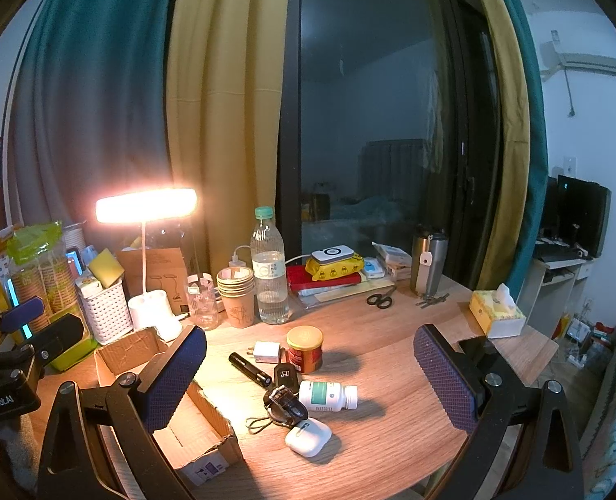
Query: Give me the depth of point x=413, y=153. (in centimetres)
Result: approximately 98 centimetres
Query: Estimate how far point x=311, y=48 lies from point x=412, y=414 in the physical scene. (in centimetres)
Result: approximately 93 centimetres
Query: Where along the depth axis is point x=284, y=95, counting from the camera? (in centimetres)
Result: approximately 58 centimetres
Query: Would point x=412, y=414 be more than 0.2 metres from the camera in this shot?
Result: yes
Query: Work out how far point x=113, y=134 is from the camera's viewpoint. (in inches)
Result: approximately 17 inches
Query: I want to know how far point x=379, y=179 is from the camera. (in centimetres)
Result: approximately 90 centimetres
